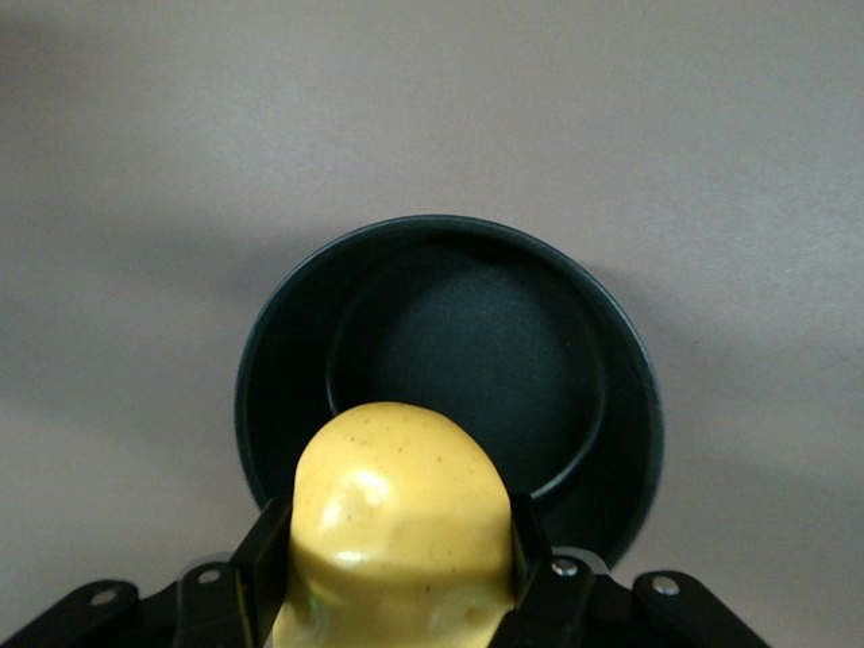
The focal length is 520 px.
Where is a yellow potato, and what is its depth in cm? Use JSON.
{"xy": [400, 550], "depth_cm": 12.0}
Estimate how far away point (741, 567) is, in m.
0.272
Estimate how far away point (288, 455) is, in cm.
23.4
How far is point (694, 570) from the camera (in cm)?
27.6
